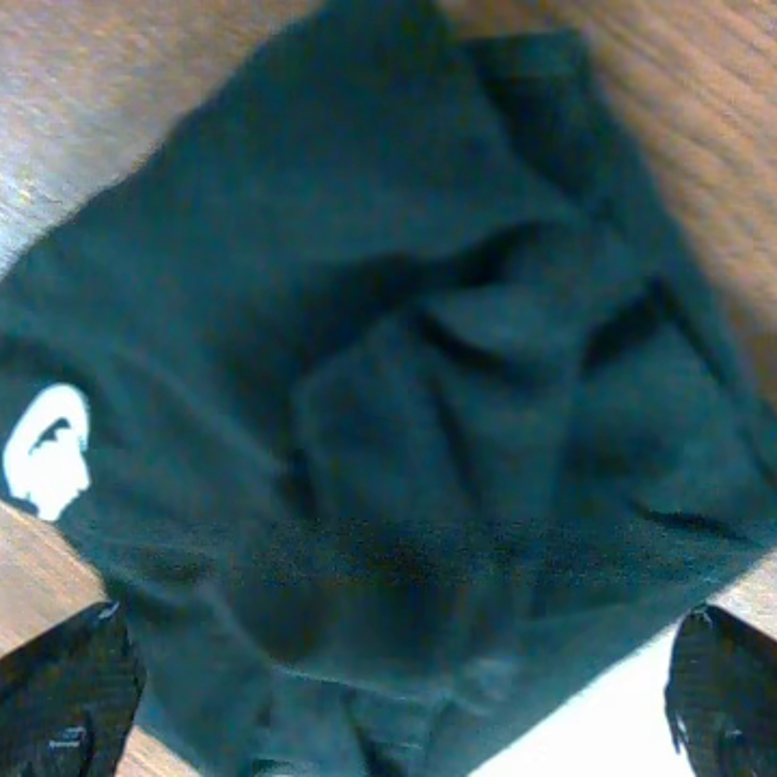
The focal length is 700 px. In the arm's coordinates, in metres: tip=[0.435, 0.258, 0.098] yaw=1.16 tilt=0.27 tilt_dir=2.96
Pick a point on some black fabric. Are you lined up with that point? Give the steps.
Black fabric: pixel (443, 456)
Spot straight below the gripper: (418, 513)
Error right in the image ≈ 0.005 m
Error up in the image ≈ 0.013 m
Image right, in the arm's axes = (cos(yaw), sin(yaw)) = (cos(1.16), sin(1.16)) = (0.399, 0.917)
Image up, in the arm's axes = (-sin(yaw), cos(yaw)) = (-0.917, 0.399)
Move = error right × image right + error up × image up = 0.005 × (0.399, 0.917) + 0.013 × (-0.917, 0.399) = (-0.010, 0.010) m
New position = tip + move = (0.435, 0.258) + (-0.010, 0.010) = (0.425, 0.268) m
Distance to move = √((-0.010)² + 0.010²) = 0.014 m
Lined up (within 0.02 m)? 0.014 < 0.02, so yes
